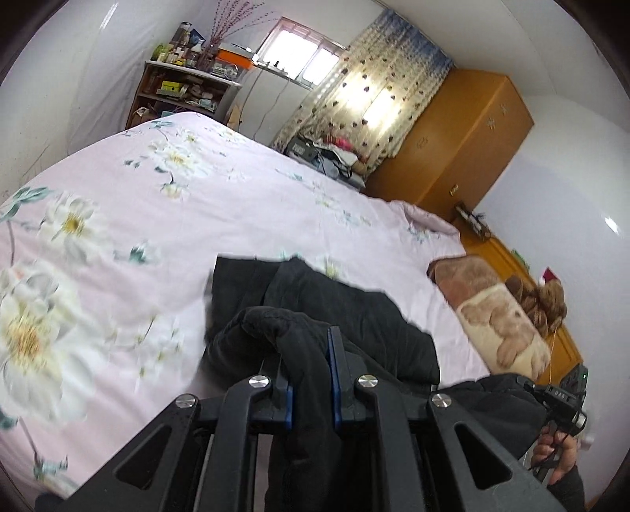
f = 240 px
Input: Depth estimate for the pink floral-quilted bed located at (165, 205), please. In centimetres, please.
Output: about 42 centimetres
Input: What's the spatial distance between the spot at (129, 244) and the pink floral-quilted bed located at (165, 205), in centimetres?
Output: about 14 centimetres
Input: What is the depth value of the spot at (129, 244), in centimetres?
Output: about 31 centimetres
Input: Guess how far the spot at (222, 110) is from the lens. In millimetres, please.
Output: about 1413 millimetres
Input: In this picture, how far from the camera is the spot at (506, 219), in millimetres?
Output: about 1352 millimetres
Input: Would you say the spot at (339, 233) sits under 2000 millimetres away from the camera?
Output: yes
